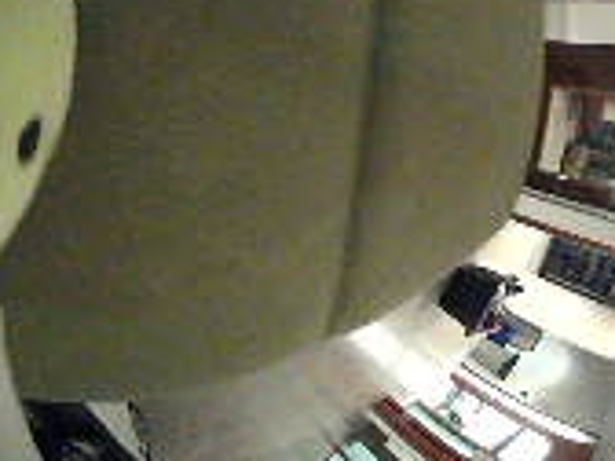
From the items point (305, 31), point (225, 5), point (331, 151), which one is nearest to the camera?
point (225, 5)

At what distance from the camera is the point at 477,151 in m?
0.329

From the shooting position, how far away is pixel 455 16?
7.65 inches

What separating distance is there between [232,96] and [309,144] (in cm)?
6.2

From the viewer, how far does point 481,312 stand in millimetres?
1526

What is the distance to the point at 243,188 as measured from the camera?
16.4cm

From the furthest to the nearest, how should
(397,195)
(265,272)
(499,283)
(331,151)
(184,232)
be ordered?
(499,283)
(397,195)
(265,272)
(331,151)
(184,232)

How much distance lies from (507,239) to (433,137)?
201.3 cm

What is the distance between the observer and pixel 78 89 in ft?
0.293

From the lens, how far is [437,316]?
1893mm

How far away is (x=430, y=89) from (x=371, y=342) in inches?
57.40

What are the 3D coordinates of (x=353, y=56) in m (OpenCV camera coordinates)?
(0.033, -0.113, 0.157)

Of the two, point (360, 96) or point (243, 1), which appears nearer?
point (243, 1)

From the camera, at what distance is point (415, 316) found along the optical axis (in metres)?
1.658

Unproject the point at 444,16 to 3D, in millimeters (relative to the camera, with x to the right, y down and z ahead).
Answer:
(137, -185, 186)

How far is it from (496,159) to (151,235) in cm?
46.6

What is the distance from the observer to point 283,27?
12.3 cm

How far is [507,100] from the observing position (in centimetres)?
33.7

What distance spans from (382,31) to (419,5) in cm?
5.5

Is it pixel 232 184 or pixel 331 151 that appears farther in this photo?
pixel 331 151

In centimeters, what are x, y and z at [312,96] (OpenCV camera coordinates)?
(0.4, -8.2, 15.7)

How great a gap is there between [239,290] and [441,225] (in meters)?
0.261

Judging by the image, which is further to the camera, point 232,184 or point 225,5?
point 232,184
